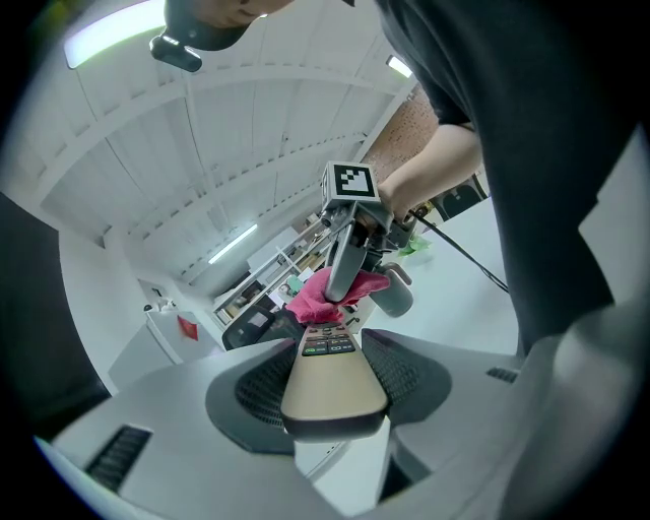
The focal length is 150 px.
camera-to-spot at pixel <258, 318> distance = 85 cm.
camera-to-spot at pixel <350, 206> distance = 19 cm.
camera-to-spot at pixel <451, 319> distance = 35 cm.
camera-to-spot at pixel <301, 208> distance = 445 cm.
